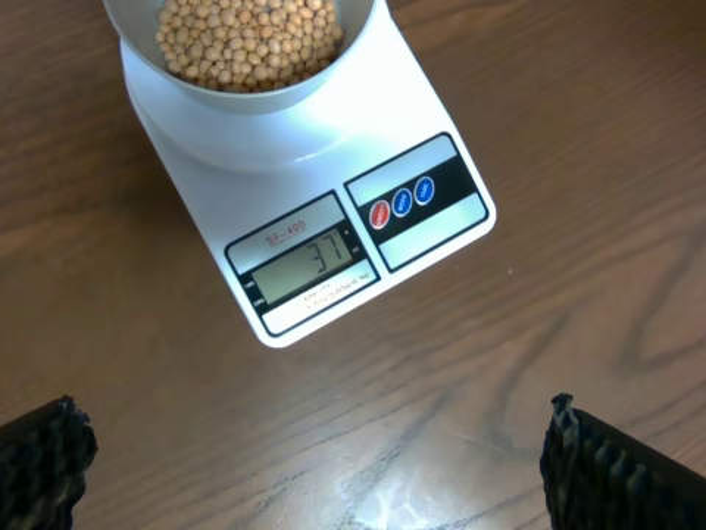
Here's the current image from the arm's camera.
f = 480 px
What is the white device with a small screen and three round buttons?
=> A digital kitchen scale
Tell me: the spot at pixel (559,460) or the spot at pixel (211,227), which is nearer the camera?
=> spot at pixel (559,460)
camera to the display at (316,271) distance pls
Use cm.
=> 25.6
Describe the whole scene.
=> A white digital scale sits at an angle on a brown wood-grain surface, with a bowl of small, round, tan beans on top. Its screen reads 37, and there is one red button beside two blue ones. Two black, textured gripper fingers show at the bottom corners, and light reflects off the surface between them.
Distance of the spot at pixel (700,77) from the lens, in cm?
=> 32.5
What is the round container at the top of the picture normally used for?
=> Holding food or ingredients
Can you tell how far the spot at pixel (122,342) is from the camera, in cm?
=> 25.3
